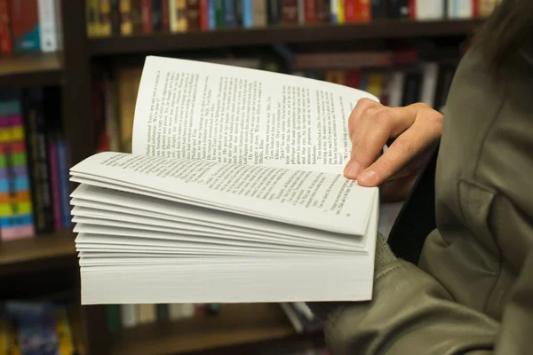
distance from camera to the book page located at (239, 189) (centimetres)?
59.6 cm
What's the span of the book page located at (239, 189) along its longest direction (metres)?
0.190 m
